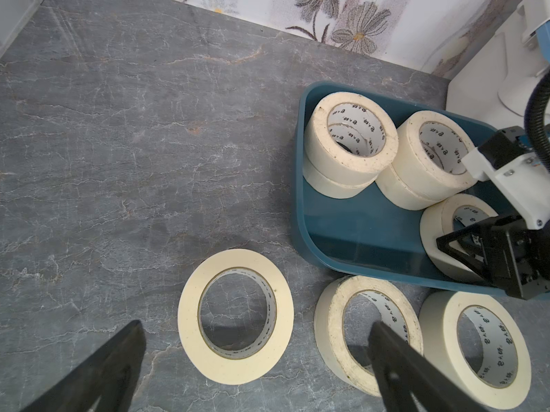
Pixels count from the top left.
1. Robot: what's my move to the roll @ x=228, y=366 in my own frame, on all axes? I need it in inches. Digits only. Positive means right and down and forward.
-0.9, 5.2, 2.5
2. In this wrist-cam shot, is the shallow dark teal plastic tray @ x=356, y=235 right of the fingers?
yes
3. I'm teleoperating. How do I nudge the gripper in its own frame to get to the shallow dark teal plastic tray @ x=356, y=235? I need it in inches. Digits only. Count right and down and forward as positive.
5.7, 3.7, 8.1
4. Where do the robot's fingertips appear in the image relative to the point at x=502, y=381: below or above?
above
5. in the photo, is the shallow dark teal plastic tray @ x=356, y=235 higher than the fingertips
yes
